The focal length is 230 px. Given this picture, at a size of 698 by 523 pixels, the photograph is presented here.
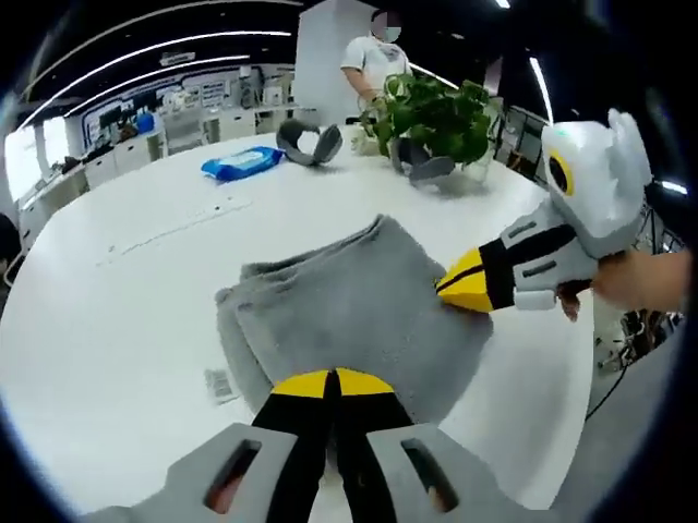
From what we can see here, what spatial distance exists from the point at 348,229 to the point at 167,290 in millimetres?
240

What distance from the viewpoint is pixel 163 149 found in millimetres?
1586

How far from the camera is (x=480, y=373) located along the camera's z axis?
0.545 feet

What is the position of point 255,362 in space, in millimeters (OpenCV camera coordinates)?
(-52, 59, 125)

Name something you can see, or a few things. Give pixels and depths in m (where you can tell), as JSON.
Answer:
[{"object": "blue packet", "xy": [242, 162], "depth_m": 0.433}, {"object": "white table", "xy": [99, 327]}, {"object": "white shirt", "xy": [376, 61]}, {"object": "small printed tag", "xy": [219, 382], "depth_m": 0.142}, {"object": "grey towel", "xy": [349, 315]}, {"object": "leafy green plant", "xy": [432, 109], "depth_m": 0.420}]

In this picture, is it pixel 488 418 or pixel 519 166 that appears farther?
pixel 519 166

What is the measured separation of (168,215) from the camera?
1.006 ft

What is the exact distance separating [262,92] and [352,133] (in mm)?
3180

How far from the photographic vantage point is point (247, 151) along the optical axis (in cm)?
49.6

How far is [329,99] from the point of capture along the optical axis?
2353 millimetres

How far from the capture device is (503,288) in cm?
13.2

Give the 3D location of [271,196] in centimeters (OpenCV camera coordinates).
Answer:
(-11.9, -11.7, 36.9)

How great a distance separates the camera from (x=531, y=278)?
0.373 feet

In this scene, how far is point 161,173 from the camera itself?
1.525 feet

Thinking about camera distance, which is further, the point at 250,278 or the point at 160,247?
the point at 160,247

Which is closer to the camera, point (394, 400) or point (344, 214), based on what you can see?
point (394, 400)

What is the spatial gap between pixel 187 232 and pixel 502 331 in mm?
421

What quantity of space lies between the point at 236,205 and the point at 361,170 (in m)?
0.307
